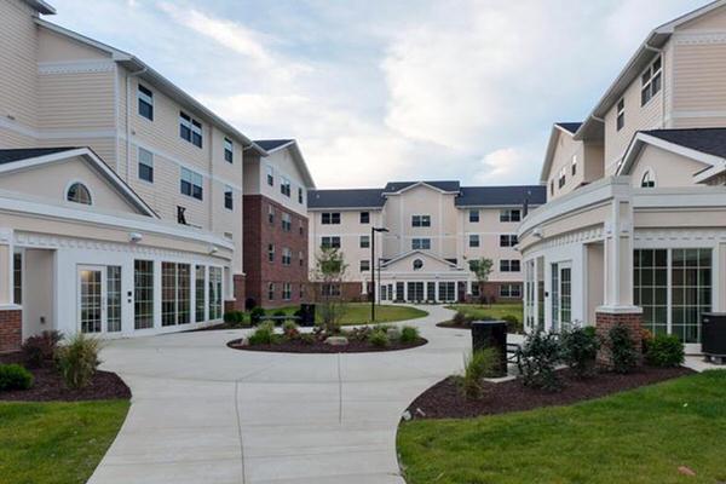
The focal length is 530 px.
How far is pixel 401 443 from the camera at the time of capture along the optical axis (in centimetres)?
605

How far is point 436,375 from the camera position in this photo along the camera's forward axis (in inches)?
396

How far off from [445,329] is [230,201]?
680 inches

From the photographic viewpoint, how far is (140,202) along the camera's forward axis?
69.1 feet

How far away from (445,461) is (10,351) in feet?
37.7

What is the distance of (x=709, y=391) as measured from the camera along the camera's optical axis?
25.6ft

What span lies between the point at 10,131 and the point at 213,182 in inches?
415

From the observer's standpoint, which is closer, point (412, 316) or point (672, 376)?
point (672, 376)

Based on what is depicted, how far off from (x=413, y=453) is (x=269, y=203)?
32808 millimetres

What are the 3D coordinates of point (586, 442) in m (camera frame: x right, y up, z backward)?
(2.46, -2.21, -5.83)

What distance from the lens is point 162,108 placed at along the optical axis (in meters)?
25.2

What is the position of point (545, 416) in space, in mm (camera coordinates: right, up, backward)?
(2352, -2258, -6824)

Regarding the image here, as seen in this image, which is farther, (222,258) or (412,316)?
(412,316)

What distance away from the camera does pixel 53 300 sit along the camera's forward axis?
14508 mm

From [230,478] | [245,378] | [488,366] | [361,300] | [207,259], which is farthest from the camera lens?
[361,300]

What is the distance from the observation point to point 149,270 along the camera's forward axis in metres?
18.2

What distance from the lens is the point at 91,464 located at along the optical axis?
5.43m

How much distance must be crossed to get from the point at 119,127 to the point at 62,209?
28.2 feet

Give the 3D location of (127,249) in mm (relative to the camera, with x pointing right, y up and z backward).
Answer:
(-7606, -254, -17078)

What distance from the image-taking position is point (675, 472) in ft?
16.3

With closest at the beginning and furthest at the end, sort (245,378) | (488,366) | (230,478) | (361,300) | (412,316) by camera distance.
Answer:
1. (230,478)
2. (488,366)
3. (245,378)
4. (412,316)
5. (361,300)

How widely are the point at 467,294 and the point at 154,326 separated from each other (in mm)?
38721

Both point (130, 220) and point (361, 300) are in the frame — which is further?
point (361, 300)
